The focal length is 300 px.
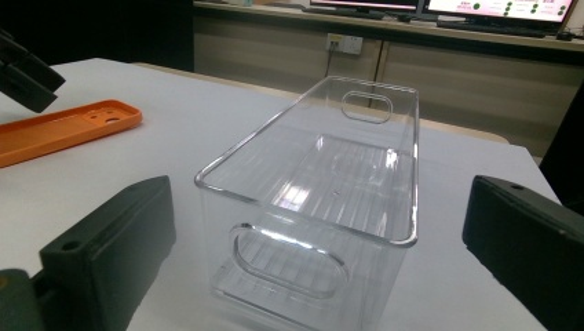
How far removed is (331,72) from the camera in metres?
1.52

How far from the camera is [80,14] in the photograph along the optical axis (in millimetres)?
1134

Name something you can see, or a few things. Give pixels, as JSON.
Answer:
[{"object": "empty clear plastic bin", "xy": [324, 200]}]

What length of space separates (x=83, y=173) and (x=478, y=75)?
4.940ft

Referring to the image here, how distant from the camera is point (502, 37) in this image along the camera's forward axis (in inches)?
44.60

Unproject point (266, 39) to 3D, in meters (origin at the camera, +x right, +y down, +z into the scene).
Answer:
(-0.130, -0.653, 1.553)

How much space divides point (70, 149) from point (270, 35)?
1405 millimetres

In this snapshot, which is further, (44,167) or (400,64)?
(400,64)

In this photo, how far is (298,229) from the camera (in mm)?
126

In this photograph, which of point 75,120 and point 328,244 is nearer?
point 328,244

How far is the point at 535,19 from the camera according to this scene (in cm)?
137.2

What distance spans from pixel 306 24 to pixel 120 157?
4.492 ft

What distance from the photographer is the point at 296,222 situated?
0.12 metres

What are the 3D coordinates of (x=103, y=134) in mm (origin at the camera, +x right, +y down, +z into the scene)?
(-206, -34, 326)

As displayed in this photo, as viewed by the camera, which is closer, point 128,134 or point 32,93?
point 32,93

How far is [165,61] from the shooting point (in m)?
1.44

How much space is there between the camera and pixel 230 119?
394 mm

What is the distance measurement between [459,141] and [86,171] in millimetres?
422
